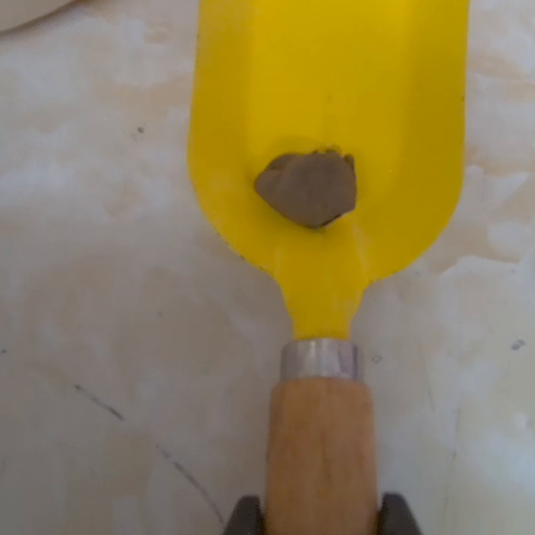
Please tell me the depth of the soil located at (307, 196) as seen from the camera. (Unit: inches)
4.6 in
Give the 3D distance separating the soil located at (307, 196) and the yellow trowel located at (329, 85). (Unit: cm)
3.1 cm
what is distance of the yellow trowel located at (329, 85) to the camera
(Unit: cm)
12.6 cm
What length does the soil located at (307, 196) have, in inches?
1.0 in
